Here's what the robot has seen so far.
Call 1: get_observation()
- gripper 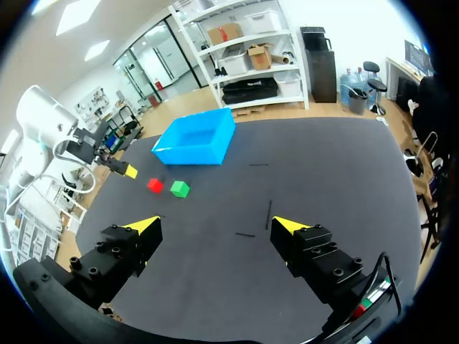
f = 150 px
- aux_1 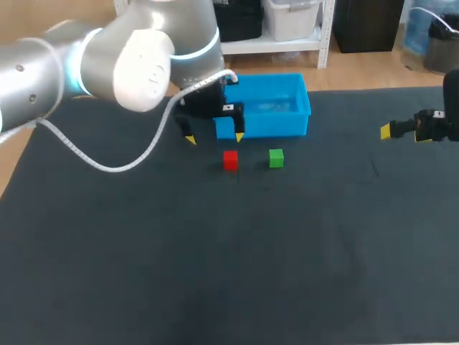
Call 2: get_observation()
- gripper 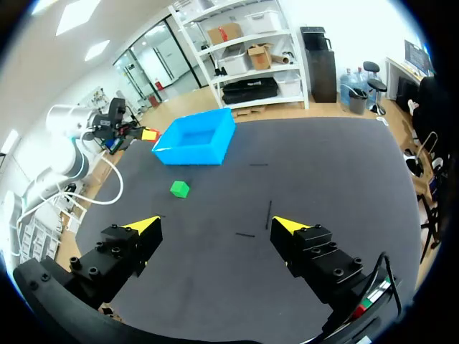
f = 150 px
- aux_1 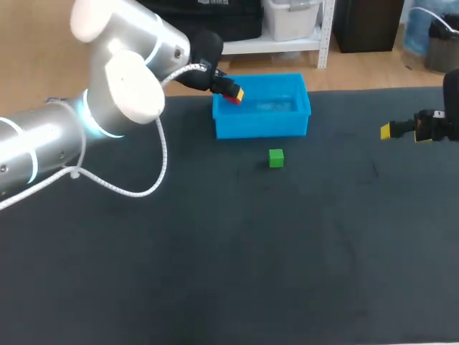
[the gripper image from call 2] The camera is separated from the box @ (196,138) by 519 mm.
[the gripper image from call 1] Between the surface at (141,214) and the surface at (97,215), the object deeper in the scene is the surface at (97,215).
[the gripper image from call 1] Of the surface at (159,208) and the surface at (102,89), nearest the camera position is the surface at (159,208).
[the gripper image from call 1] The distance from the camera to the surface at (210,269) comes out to 227 mm.
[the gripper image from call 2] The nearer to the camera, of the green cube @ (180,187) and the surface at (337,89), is the green cube @ (180,187).
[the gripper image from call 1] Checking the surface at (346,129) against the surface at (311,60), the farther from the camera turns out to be the surface at (311,60).
